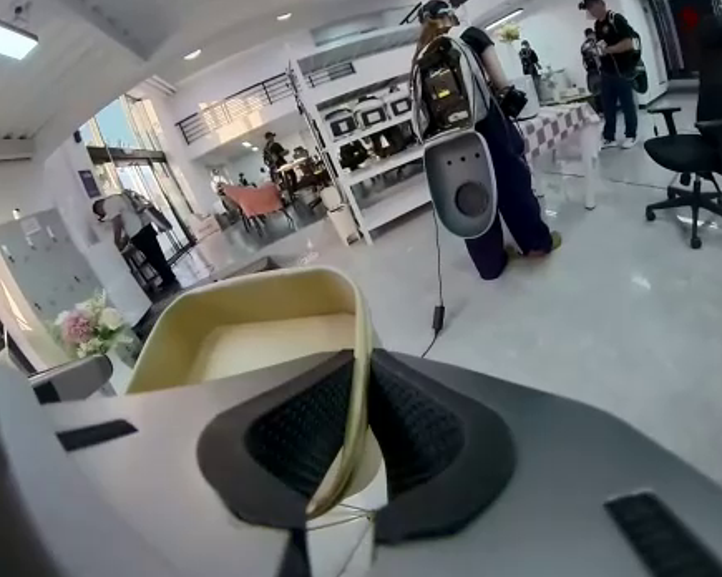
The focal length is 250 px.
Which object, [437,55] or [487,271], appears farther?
[487,271]

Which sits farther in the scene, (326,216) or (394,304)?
(326,216)

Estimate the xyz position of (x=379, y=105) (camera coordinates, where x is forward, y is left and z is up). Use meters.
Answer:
(1.844, -0.160, 1.635)

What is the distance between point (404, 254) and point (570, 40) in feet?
15.56

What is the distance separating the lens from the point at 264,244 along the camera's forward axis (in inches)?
111.30

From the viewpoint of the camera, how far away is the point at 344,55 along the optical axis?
1.73 metres

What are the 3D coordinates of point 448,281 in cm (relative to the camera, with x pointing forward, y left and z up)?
(150.8, -54.5, 3.5)

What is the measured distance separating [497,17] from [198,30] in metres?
4.85

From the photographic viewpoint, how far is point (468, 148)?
2.763ft

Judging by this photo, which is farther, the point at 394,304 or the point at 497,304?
the point at 394,304

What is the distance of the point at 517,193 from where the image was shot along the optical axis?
1.00 meters

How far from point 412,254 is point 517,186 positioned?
1.01 meters

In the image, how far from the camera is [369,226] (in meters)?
2.27

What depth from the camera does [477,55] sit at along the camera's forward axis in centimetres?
66.8

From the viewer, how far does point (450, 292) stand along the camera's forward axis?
1421 mm

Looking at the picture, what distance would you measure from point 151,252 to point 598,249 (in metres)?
4.44

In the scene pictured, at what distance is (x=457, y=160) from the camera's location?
2.948 feet
